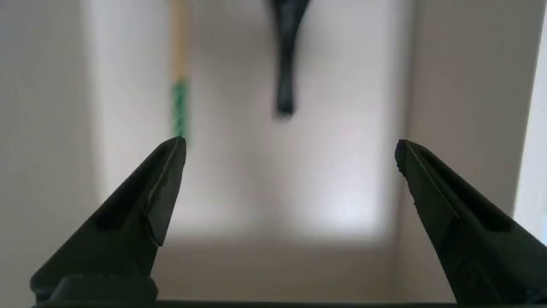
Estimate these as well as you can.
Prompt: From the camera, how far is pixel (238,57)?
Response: 11.2in

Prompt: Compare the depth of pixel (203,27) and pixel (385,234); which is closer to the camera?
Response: pixel (203,27)

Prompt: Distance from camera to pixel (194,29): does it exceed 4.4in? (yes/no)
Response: yes

